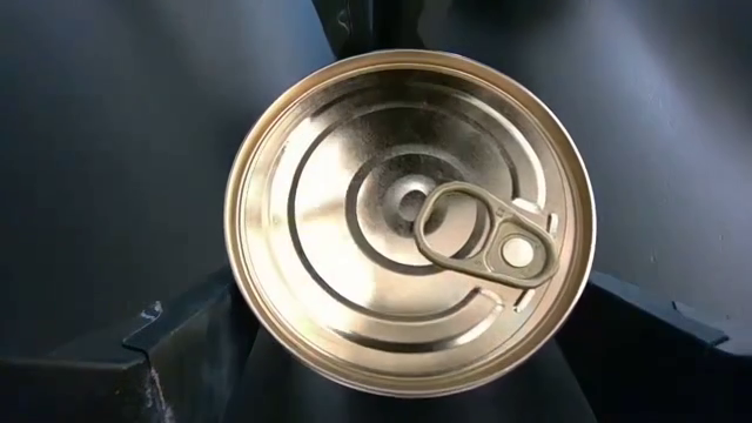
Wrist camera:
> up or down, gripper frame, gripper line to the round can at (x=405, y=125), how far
Up: 4.3 cm.
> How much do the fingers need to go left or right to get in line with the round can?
Left: 0.3 cm.
